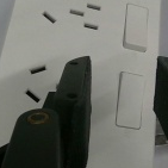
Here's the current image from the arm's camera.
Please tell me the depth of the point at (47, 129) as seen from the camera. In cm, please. 7.0
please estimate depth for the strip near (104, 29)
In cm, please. 14.5
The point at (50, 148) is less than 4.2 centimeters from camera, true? No.
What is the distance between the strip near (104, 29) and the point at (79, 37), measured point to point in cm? 1.6
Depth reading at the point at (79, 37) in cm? 14.1
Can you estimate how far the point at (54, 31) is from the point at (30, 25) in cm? 1.3
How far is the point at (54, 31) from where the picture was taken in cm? 13.9
